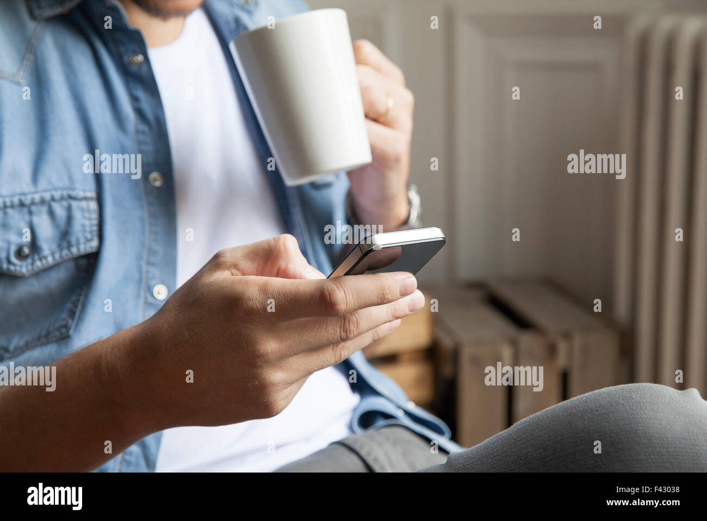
quick check: the white ceramic mug at 305,93 or the wristwatch at 410,216 closer to cam? Tell me briefly.
Answer: The white ceramic mug, by the look of it.
What is the distance between the camera and the white t-shirt at 219,224? Tell me briefly.
Answer: 76.0 cm.
Before I do anything, I need to know how wide the wristwatch at 410,216 is. Tell me briefly.
Answer: Roughly 3.9 cm.
i wonder if the white ceramic mug at 305,93 is wider than 10 cm
(Y/N)
Answer: N
How much distance separates the camera from the smartphone at 391,252? Tell me briefly.
Answer: 57.3 cm.
